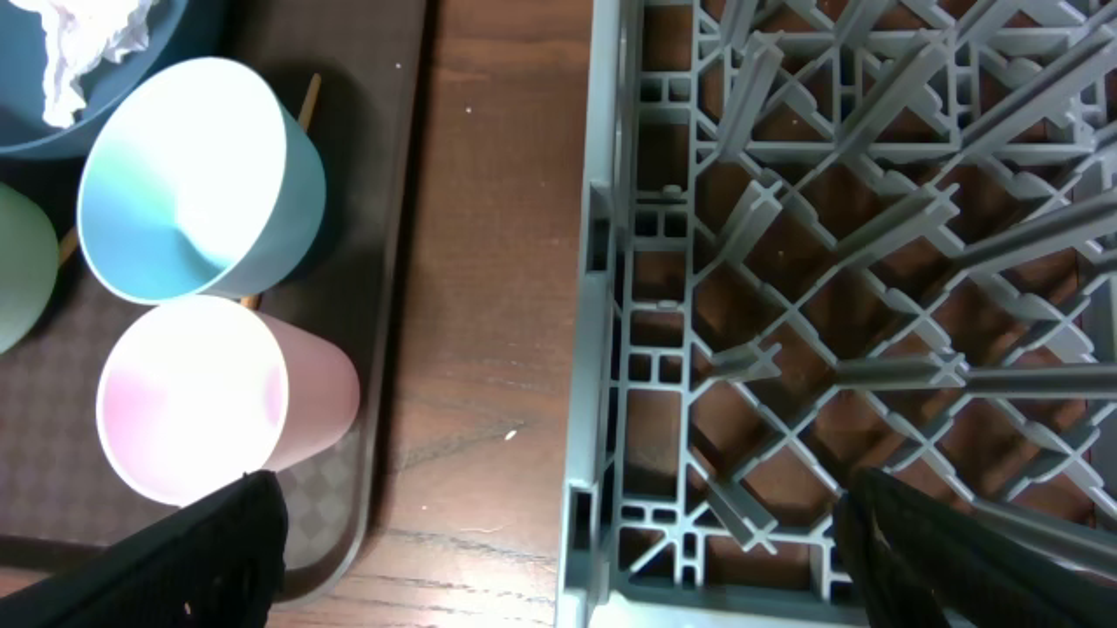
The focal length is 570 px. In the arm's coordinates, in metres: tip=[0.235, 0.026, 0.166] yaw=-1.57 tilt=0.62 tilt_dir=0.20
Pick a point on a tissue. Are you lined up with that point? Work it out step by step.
Tissue: at (95, 28)
Where the gripper would land, going straight down: (587, 472)
Gap right in the image ≈ -0.273 m
Gap up in the image ≈ 0.219 m
Image right, in the arm's axes = (cos(yaw), sin(yaw)) = (cos(-1.57), sin(-1.57)) = (0.001, -1.000)
Image up, in the arm's axes = (-sin(yaw), cos(yaw)) = (1.000, 0.001)
Move = gap right × image right + gap up × image up = -0.273 × (0.001, -1.000) + 0.219 × (1.000, 0.001) = (0.219, 0.273) m
New position = tip + move = (0.235, 0.026) + (0.219, 0.273) = (0.454, 0.299) m
Distance to move = √(0.219² + 0.273²) = 0.350 m
Lined up (within 0.02 m)? 0.350 ≥ 0.02, so no
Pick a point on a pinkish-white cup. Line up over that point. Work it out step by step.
Pinkish-white cup: at (231, 391)
Where the gripper would land, going straight down: (587, 472)
Gap right in the image ≈ -0.170 m
Gap up in the image ≈ 0.025 m
Image right, in the arm's axes = (cos(yaw), sin(yaw)) = (cos(-1.57), sin(-1.57)) = (0.001, -1.000)
Image up, in the arm's axes = (-sin(yaw), cos(yaw)) = (1.000, 0.001)
Move = gap right × image right + gap up × image up = -0.170 × (0.001, -1.000) + 0.025 × (1.000, 0.001) = (0.025, 0.170) m
New position = tip + move = (0.235, 0.026) + (0.025, 0.170) = (0.260, 0.196) m
Distance to move = √(0.025² + 0.170²) = 0.172 m
Lined up already (within 0.02 m)? 0.172 ≥ 0.02, so no
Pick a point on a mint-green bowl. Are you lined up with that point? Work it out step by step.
Mint-green bowl: at (28, 241)
Where the gripper would land, going straight down: (587, 472)
Gap right in the image ≈ -0.297 m
Gap up in the image ≈ 0.101 m
Image right, in the arm's axes = (cos(yaw), sin(yaw)) = (cos(-1.57), sin(-1.57)) = (0.001, -1.000)
Image up, in the arm's axes = (-sin(yaw), cos(yaw)) = (1.000, 0.001)
Move = gap right × image right + gap up × image up = -0.297 × (0.001, -1.000) + 0.101 × (1.000, 0.001) = (0.101, 0.297) m
New position = tip + move = (0.235, 0.026) + (0.101, 0.297) = (0.336, 0.323) m
Distance to move = √(0.101² + 0.297²) = 0.314 m
Lined up (within 0.02 m)? 0.314 ≥ 0.02, so no
